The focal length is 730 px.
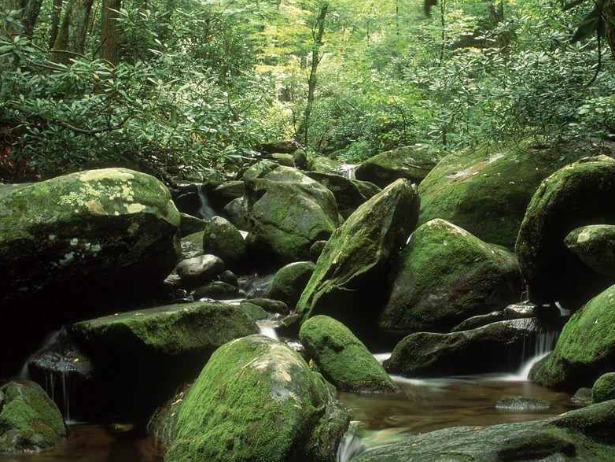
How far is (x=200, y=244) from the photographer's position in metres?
11.6

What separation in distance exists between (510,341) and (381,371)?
150 centimetres

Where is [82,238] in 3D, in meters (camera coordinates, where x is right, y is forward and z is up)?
(-2.13, 7.38, -0.07)

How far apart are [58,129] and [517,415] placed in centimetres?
631

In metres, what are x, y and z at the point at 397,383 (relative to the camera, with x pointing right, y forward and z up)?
(0.93, 7.43, -1.54)

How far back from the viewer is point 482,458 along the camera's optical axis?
449 cm

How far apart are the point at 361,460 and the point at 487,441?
0.87 metres

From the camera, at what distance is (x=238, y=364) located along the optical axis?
232 inches

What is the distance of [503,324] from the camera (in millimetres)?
7740

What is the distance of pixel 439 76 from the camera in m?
12.4

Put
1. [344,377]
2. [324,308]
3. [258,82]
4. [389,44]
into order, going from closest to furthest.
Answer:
[344,377]
[324,308]
[258,82]
[389,44]

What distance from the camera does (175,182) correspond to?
36.1 feet

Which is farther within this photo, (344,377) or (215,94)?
(215,94)

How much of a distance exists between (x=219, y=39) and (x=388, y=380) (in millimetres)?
10834

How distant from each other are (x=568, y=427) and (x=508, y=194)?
19.2ft

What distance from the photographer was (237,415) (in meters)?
5.48

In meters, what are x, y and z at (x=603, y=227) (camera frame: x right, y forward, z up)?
(3.18, 7.53, 0.04)

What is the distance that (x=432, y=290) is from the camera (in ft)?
27.6

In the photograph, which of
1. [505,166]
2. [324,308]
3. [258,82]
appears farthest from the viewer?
[258,82]

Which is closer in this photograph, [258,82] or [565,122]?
[565,122]

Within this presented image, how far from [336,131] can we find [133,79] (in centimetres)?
1030

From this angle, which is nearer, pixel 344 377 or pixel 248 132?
pixel 344 377

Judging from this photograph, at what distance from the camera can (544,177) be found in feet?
32.9
